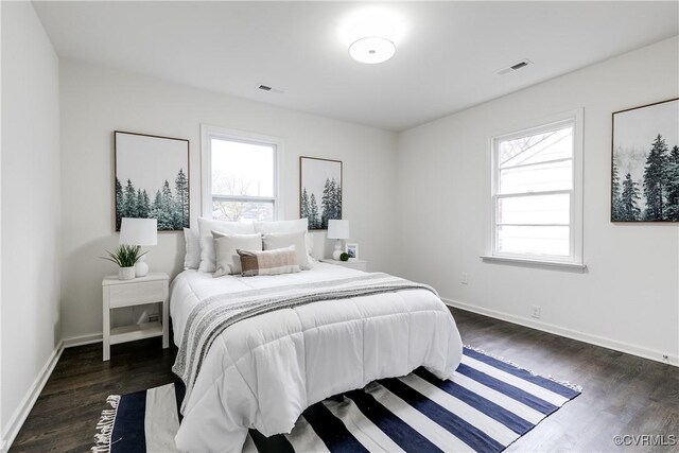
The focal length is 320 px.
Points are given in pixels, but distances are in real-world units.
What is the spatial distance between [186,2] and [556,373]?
362 cm

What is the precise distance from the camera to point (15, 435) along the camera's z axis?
1.64m

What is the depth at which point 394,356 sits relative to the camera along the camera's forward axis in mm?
1969

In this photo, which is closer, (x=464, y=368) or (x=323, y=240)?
(x=464, y=368)

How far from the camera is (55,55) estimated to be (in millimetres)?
2684

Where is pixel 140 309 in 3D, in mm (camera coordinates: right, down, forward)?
(-1904, 792, 3074)

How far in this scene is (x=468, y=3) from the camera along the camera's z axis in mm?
2082

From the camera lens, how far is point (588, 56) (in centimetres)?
275

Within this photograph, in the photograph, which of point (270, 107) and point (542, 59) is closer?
point (542, 59)

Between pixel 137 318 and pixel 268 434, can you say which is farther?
pixel 137 318

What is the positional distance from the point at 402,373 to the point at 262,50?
267 centimetres

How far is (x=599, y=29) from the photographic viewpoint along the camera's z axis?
236 cm

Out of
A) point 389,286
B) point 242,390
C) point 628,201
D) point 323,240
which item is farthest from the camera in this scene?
point 323,240

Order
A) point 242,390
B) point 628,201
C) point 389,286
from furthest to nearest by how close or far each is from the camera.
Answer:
point 628,201 > point 389,286 > point 242,390

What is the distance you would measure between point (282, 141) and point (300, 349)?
2.87m

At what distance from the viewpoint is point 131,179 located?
3045 mm

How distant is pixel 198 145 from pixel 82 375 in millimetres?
2249

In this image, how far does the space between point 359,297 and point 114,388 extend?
1729 millimetres

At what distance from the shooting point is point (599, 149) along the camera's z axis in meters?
2.89

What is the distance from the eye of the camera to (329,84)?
3297 millimetres

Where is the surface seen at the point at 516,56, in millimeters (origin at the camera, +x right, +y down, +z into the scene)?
(1505, -1446, 2736)

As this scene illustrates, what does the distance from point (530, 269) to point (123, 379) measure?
377 cm

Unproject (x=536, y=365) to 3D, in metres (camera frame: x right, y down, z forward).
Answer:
(1.52, 1.08, 2.49)
